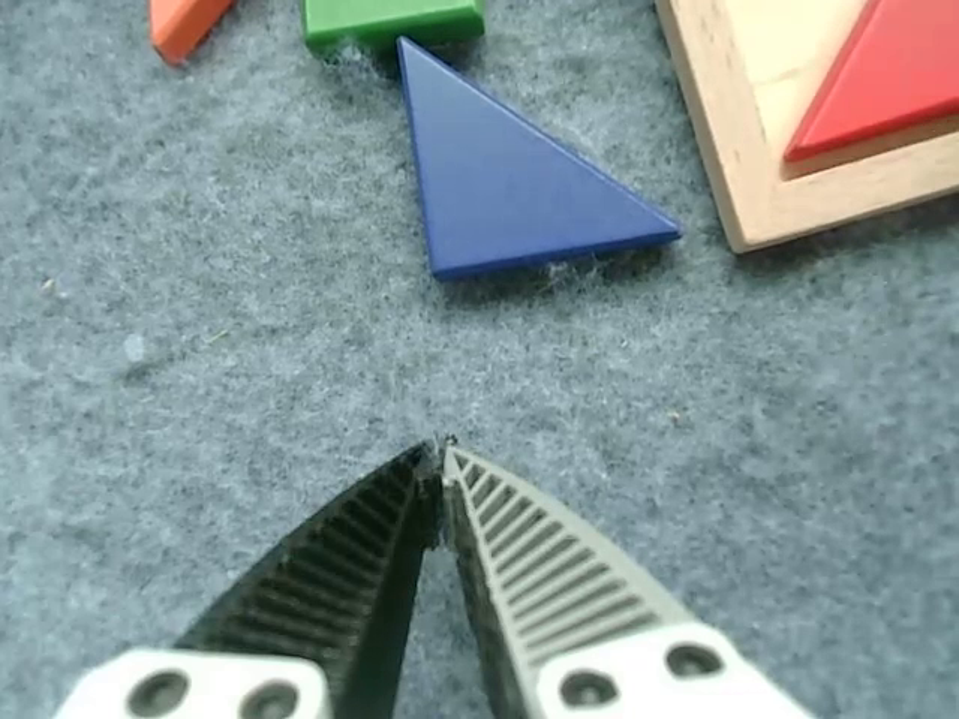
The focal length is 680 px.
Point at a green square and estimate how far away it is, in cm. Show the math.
Pixel: (375, 23)
Edge pixels: (304, 26), (483, 26)
Size in the image = 483 - 304 = 179 px
Real size: about 3.5 cm
Depth = focal length * real size / size in the image = 680 * 3.5 / 179 = 13.3 cm
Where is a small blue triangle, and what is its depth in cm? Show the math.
Pixel: (511, 201)
Edge pixels: (442, 278), (542, 133)
Size in the image = sqrt((542 - 442)^2 + (278 - 133)^2) = 176 px
Real size: about 3.3 cm
Depth = focal length * real size / size in the image = 680 * 3.3 / 176 = 12.8 cm
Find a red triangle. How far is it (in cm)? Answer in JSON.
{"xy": [893, 75], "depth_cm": 12.1}
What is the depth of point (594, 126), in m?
0.136
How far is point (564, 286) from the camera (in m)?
0.134
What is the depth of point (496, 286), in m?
0.136
